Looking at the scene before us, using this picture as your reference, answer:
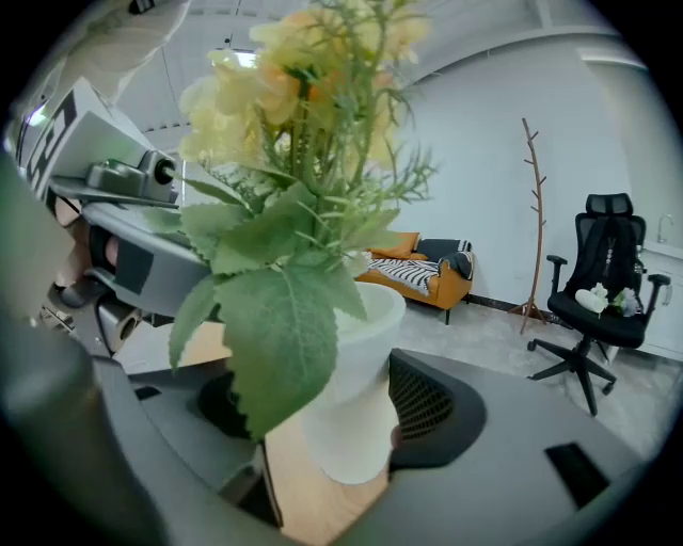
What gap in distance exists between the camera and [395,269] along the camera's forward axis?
4.866 feet

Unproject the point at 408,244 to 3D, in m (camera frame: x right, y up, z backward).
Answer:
(0.752, 0.321, -1.752)

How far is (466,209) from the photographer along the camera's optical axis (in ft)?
4.222

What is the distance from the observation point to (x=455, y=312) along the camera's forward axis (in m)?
1.261

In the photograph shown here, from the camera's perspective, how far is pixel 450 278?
40.69 inches

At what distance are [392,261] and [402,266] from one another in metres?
0.230

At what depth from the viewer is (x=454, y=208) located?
1.390 m

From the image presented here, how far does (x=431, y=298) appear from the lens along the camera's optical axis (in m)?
1.130

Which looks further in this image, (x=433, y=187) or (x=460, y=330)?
(x=433, y=187)

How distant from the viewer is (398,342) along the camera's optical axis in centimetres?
100.3

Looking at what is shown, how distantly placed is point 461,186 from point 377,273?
1.232 meters

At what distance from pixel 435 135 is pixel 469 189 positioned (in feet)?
2.361

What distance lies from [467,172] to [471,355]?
1583mm

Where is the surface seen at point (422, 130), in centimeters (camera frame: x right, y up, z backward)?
(91.4, 162.4, -138.3)

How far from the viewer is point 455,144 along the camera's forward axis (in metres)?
1.178

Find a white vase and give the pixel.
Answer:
(363, 351)
